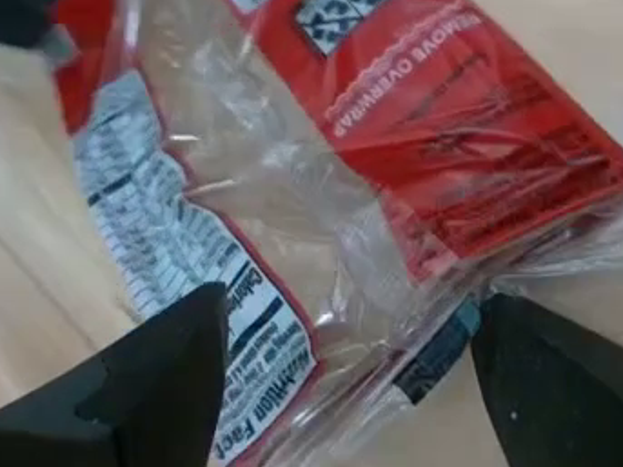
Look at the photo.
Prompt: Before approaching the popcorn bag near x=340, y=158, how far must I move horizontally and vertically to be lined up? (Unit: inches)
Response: Left: 0.0 inches, up: 0.8 inches.

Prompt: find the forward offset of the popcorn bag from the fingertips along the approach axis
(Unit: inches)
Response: 1.3 inches.

